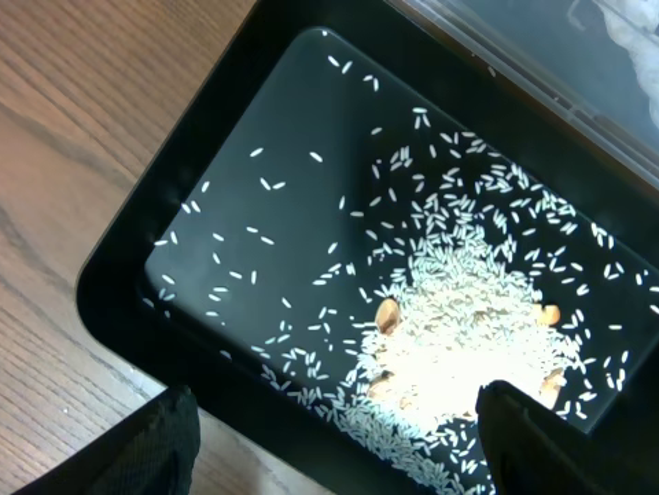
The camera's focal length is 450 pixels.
What is the distance between the camera and point (x=288, y=388)? Answer: 0.235 meters
Check whether the distance from the camera to point (x=323, y=433) is below 0.09 meters. Answer: no
How much distance separates the camera from point (x=630, y=304)? Answer: 0.235 meters
Kindly provide the distance between point (x=365, y=428) and point (x=461, y=351). Answer: 0.066 meters
Work out how far point (x=449, y=321) is from the camera's viewpoint. Answer: 0.232 meters
Estimate depth: point (x=316, y=194). Answer: 0.226 meters
What is the direct line distance between point (x=288, y=388) and point (x=323, y=433)? Answer: 0.030 meters
Estimate depth: point (x=365, y=428). Answer: 0.238 meters
